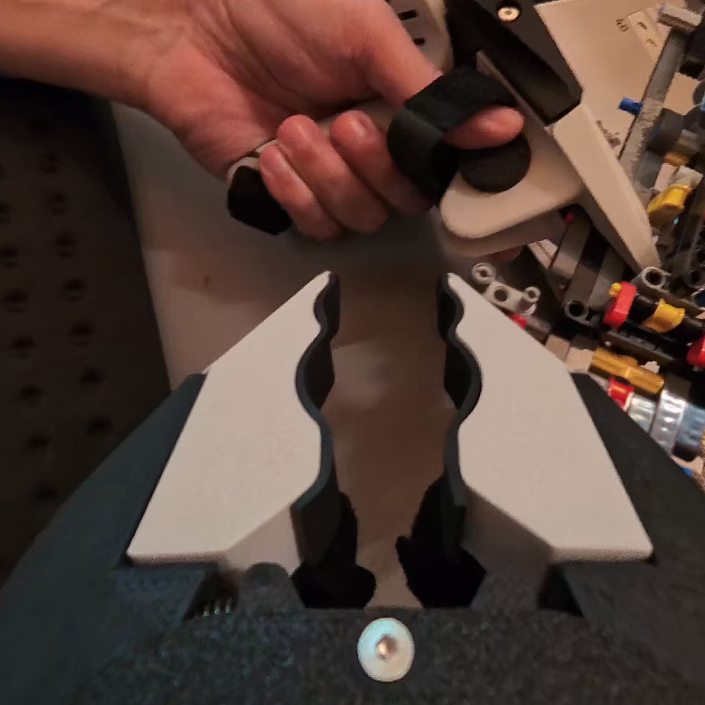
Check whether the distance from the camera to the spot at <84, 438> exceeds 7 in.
Yes

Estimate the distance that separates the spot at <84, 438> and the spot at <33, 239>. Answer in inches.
Estimated: 3.7 in.

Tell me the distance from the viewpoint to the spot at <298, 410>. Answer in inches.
That's 3.4 in.

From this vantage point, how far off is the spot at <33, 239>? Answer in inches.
Depth: 8.8 in.

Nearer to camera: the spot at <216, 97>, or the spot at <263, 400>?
That would be the spot at <263, 400>.

